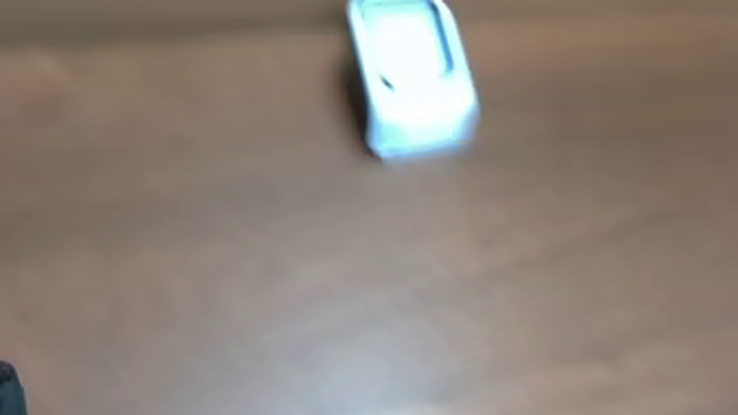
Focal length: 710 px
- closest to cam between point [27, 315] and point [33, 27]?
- point [27, 315]
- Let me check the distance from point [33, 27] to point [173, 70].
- 0.130 metres
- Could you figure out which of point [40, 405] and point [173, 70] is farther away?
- point [173, 70]
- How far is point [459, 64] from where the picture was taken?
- 0.607 metres
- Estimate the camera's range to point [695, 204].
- 0.661 metres
